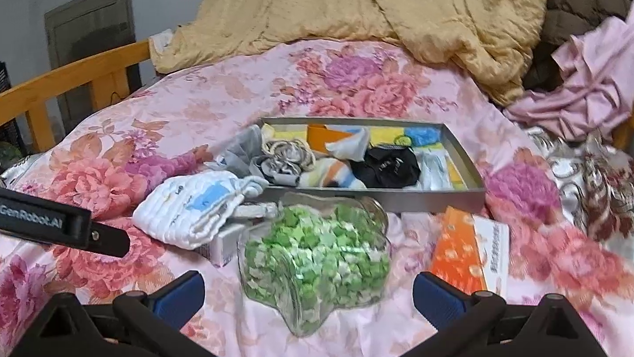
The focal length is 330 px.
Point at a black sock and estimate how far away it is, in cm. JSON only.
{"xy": [388, 164], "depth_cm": 42.5}
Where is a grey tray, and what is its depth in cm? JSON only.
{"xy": [458, 149], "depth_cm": 49.2}
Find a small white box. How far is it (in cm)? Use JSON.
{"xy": [228, 248], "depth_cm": 33.3}
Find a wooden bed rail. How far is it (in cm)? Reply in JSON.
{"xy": [54, 88], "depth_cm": 50.1}
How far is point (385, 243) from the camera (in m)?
0.31
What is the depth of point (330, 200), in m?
0.36
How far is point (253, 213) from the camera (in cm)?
33.9
